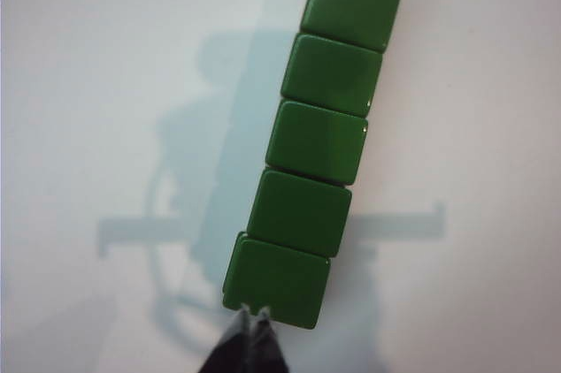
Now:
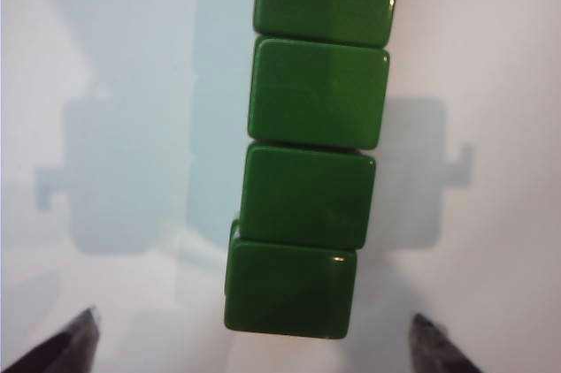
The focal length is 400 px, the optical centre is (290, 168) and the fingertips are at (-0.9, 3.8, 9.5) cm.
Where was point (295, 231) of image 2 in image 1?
[287, 236]
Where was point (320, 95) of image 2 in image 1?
[319, 141]
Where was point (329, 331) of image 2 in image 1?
[304, 320]
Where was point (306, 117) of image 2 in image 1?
[307, 155]
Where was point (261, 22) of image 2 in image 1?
[286, 89]
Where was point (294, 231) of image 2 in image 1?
[287, 236]
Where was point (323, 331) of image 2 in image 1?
[299, 318]
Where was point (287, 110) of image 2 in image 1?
[295, 148]
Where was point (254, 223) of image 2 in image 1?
[258, 226]
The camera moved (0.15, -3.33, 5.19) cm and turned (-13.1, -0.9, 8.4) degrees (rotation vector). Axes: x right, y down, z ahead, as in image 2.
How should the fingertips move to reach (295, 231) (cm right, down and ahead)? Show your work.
Same point in image 1: (287, 236)
Lens distortion: small
Without the rotation = (287, 236) rotated by (13.1, 0.9, -8.4) degrees = (296, 143)
Shift in y = 143 - 231 = -88 px
Pixels from centre = 143 - 168 = -25 px
Depth = (focal length * move down - pixels from centre * move ahead) / shift = (400 * (-3.33) - (-25) * 5.19) / (-88) = (-1332 - (-129.75)) / (-88) = -1202.25 / (-88) = 13.7 cm
Right of the camera = (x - centre x) * depth / focal length = (295 - 290) * 13.7 / 400 = 0.2 cm
Down from the camera = (y - centre y) * depth / focal length = (231 - 168) * 13.7 / 400 = 2.2 cm
Offset = (right, down, depth) - fingertips = (0.2, 2.2, 13.7) - (-0.9, 3.8, 9.5) = (1.1, -1.6, 4.2) cm
Between the fingers? no
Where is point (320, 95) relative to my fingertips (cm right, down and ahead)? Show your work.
Same point in image 1: (319, 141)
Lens distortion: small
Without the rotation = (319, 141) rotated by (13.1, 0.9, -8.4) degrees = (315, 42)
Shift in y = 42 - 95 = -53 px
Pixels from centre = 42 - 168 = -126 px
Depth = (focal length * move down - pixels from centre * move ahead) / shift = (400 * (-3.33) - (-126) * 5.19) / (-53) = (-1332 - (-653.94)) / (-53) = -678.06 / (-53) = 12.8 cm
Right of the camera = (x - centre x) * depth / focal length = (320 - 290) * 12.8 / 400 = 1.0 cm
Down from the camera = (y - centre y) * depth / focal length = (95 - 168) * 12.8 / 400 = -2.3 cm
Offset = (right, down, depth) - fingertips = (1.0, -2.3, 12.8) - (-0.9, 3.8, 9.5) = (1.9, -6.1, 3.3) cm
Between the fingers? no
